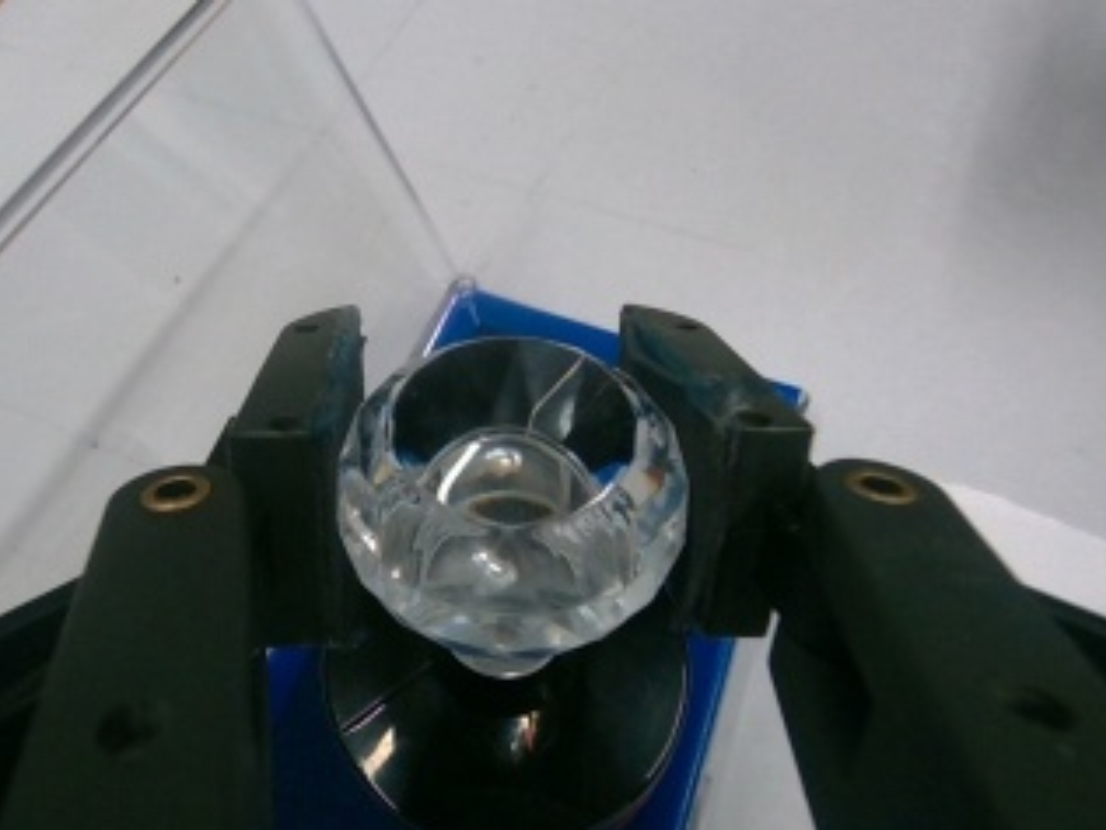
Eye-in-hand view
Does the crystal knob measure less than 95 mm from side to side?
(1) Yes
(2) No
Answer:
(1)
